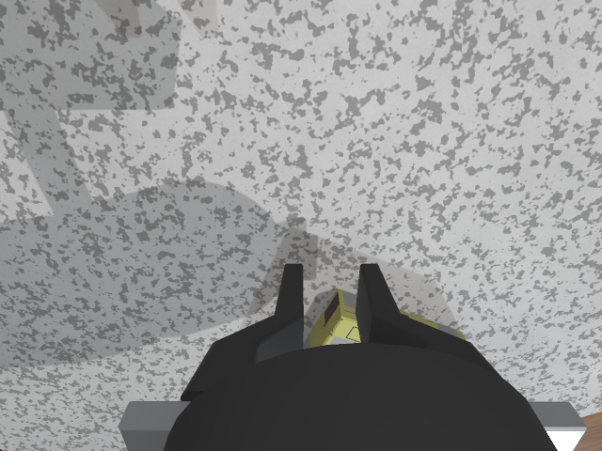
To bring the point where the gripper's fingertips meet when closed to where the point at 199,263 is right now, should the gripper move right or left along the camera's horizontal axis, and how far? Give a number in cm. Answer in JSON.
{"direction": "left", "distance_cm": 5.7}

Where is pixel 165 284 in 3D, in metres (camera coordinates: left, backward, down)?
(0.065, -0.174, 0.028)

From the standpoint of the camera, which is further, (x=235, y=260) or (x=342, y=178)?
(x=235, y=260)

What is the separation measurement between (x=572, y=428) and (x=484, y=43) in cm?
11.5

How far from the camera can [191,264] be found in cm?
16.8

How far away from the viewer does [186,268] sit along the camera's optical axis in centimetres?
16.9

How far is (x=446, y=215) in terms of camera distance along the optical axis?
6.12 inches

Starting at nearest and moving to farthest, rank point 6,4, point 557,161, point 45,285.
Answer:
1. point 6,4
2. point 557,161
3. point 45,285

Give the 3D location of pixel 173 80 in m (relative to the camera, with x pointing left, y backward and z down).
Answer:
(0.045, -0.128, -0.052)

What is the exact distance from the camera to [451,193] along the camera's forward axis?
15.0 cm

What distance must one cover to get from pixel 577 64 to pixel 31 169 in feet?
0.682

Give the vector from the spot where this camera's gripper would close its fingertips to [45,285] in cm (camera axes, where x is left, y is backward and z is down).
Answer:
(13.3, -5.5, 0.7)

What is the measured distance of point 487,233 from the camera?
0.160m

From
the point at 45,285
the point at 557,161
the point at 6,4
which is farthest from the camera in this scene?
the point at 45,285

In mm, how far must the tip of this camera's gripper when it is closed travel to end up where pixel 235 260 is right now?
62

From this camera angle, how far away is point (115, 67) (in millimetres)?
126

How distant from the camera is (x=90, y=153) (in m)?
0.142

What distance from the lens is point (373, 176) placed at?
0.146 meters

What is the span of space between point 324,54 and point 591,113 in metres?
0.102

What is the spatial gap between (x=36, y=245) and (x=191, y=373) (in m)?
0.104

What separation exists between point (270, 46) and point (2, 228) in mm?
140

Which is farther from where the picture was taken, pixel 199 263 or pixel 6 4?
pixel 199 263

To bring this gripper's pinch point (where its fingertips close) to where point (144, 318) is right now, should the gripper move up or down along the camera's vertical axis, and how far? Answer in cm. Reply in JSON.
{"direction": "down", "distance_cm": 2.6}

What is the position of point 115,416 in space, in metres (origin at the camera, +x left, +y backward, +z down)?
(0.116, -0.226, 0.120)

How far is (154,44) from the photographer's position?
0.123 metres

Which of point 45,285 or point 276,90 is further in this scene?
point 45,285

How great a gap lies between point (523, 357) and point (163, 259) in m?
0.198
